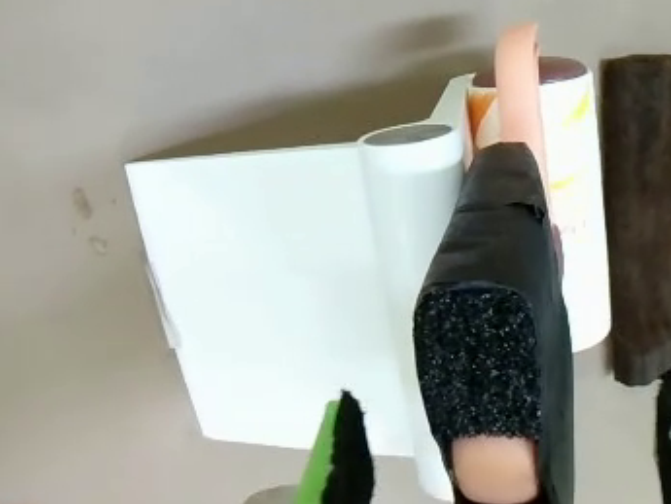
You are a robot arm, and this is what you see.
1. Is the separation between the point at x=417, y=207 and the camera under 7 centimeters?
No
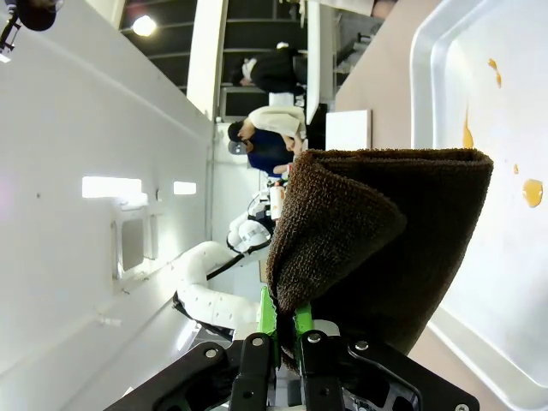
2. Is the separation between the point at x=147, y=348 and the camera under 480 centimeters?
Yes
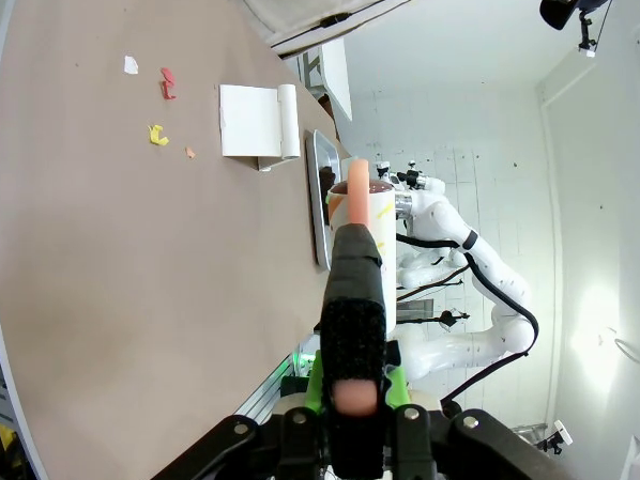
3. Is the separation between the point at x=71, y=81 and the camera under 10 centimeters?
No
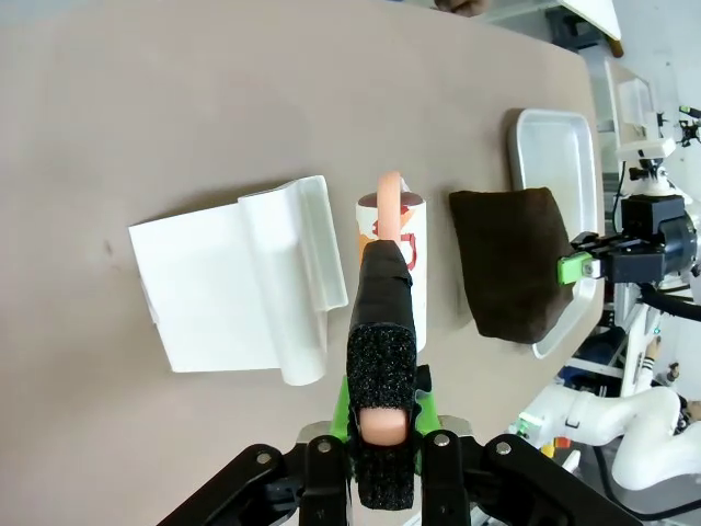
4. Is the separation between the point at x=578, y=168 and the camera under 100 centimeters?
Yes
